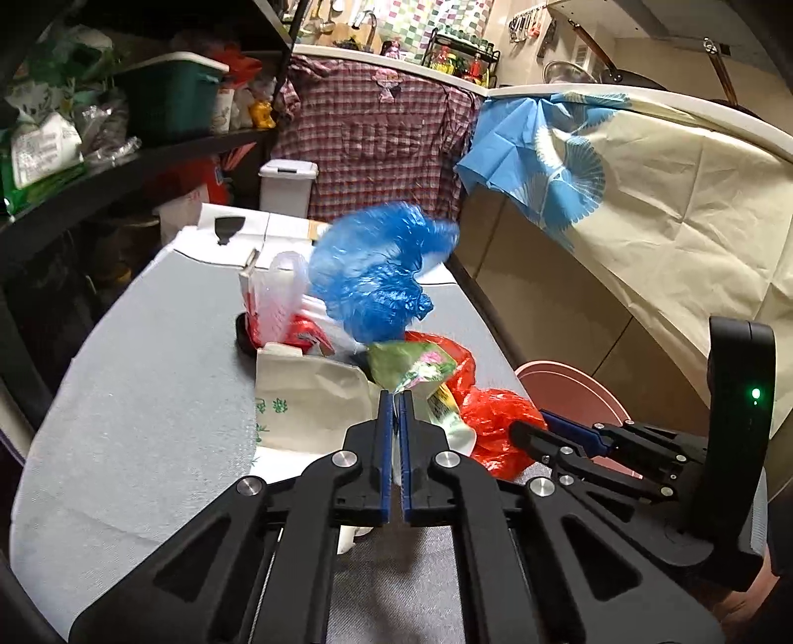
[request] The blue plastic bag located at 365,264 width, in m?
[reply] About 0.077 m
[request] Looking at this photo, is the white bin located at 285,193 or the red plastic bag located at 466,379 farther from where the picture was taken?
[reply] The white bin
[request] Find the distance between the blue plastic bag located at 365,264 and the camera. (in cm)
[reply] About 19.0 cm
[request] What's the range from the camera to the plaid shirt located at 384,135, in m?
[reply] About 1.024 m
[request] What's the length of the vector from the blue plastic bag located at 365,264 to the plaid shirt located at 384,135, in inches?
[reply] About 42.6 in
